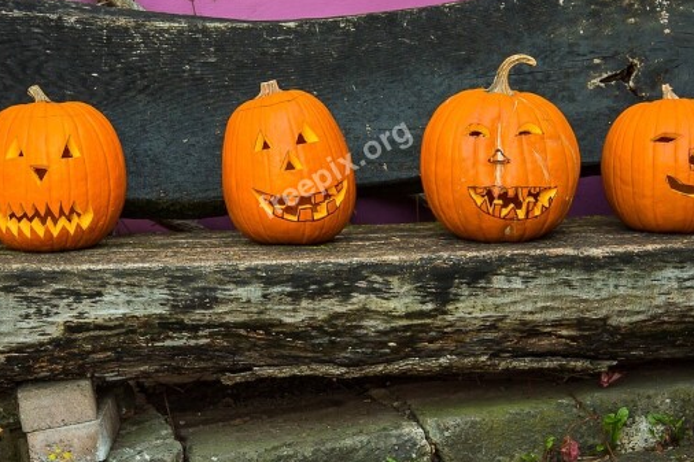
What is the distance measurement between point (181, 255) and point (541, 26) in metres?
1.56

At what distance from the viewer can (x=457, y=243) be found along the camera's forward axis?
341 cm

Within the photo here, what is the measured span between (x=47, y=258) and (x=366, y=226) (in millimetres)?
1090

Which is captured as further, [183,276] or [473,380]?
[473,380]

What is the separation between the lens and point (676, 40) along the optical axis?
159 inches

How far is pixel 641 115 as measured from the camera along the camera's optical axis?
11.6 feet

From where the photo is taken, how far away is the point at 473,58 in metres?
3.98

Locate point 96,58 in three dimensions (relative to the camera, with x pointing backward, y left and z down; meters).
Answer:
(-3.76, 0.79, -0.54)

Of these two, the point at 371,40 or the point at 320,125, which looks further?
the point at 371,40

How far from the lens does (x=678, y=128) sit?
345 cm

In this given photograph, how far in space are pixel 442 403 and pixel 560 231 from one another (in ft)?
2.10

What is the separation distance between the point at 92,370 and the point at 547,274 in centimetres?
123

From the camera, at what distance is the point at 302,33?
396cm

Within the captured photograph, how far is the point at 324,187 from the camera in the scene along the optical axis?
3.32 meters

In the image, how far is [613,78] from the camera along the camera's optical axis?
4.02 metres

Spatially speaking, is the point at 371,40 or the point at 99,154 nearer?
the point at 99,154

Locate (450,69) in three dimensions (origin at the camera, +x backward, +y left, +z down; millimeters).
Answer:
(-3974, -345, -540)

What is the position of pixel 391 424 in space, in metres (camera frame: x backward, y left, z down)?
(-3.39, -0.13, 0.55)

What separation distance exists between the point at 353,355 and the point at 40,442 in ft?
2.77

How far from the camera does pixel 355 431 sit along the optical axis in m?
3.36

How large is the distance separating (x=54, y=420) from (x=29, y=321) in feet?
0.94
